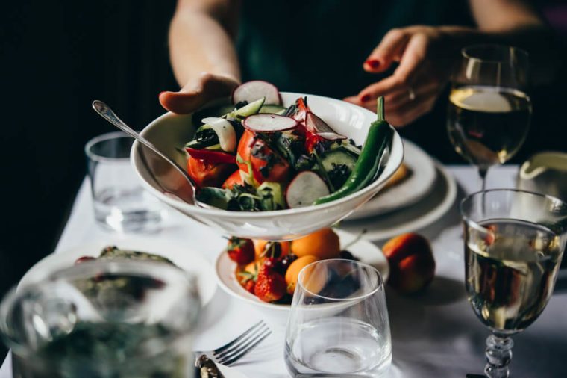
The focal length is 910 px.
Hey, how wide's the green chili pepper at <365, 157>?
About 0.019 meters.

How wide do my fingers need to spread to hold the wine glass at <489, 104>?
About 0.091 meters.

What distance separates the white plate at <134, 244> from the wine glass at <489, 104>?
About 0.418 meters.

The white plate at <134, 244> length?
About 0.186 meters.

